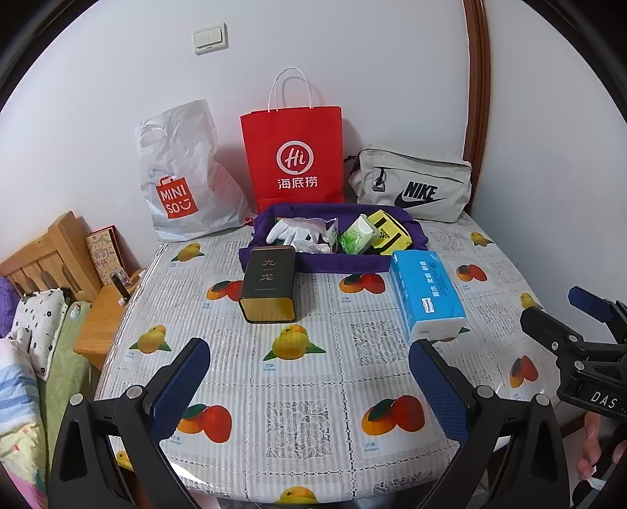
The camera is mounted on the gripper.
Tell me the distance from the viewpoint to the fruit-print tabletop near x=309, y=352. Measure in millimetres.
328 millimetres

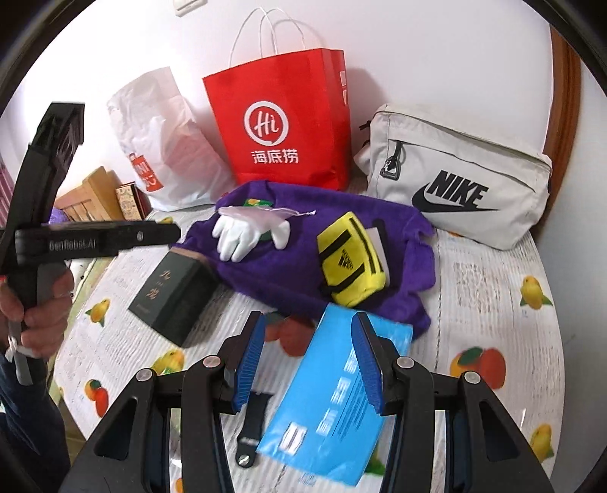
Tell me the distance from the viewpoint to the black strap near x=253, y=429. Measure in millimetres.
191 millimetres

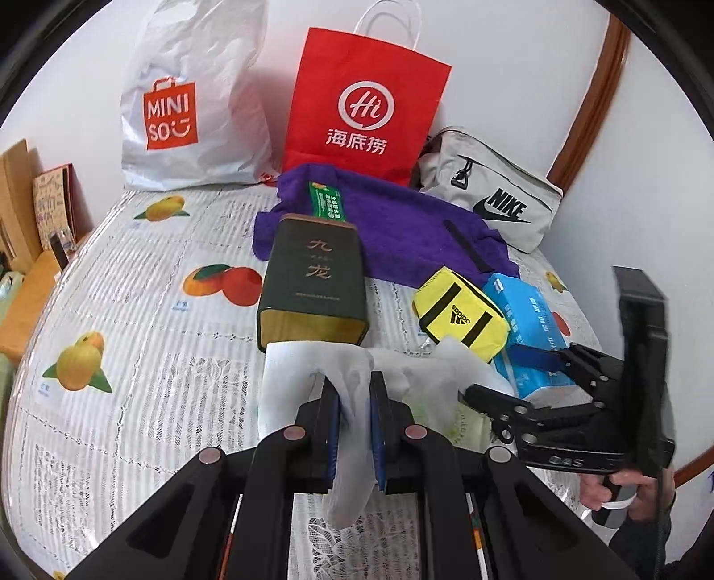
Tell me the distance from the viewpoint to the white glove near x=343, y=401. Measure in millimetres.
108 millimetres

